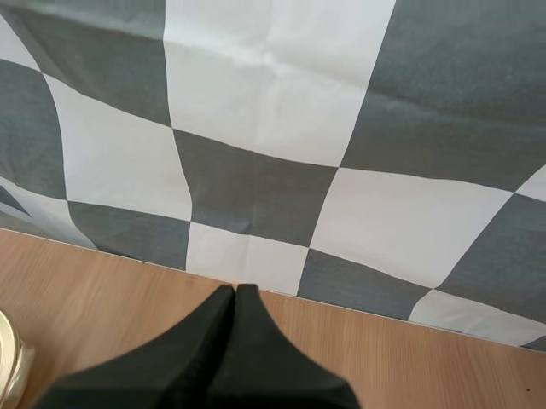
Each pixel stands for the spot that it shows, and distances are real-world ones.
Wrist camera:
The Euclidean distance from pixel (492, 387) to pixel (276, 22) measures 18.8 in.
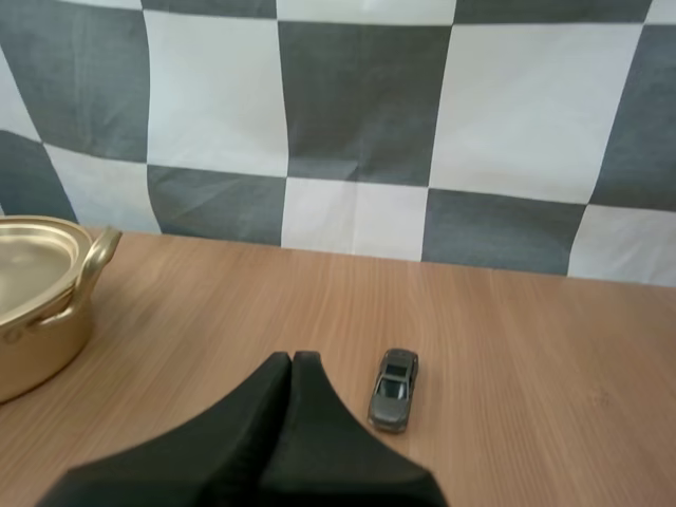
The Euclidean distance from pixel (657, 135) to pixel (505, 89) measures 5.5 in.
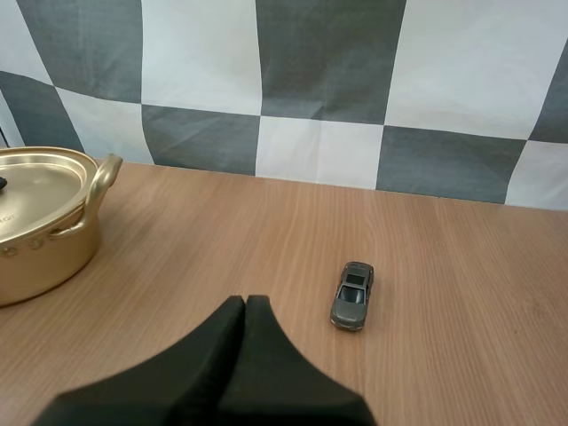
The Euclidean distance from pixel (466, 325) to pixel (521, 398) measures 2.3 in.
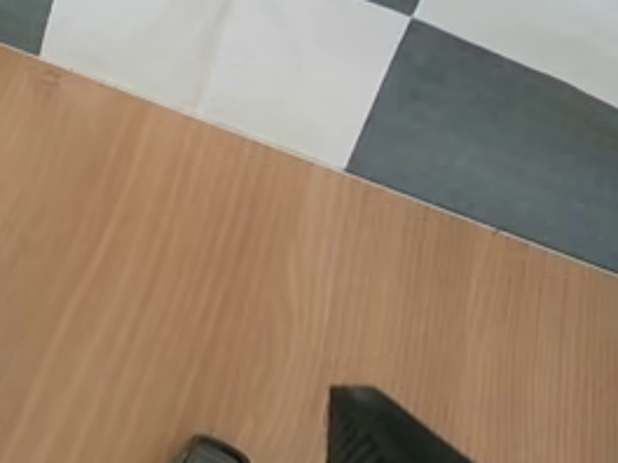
The Euclidean distance from pixel (403, 281) to pixel (436, 134) measures 2.8 in.
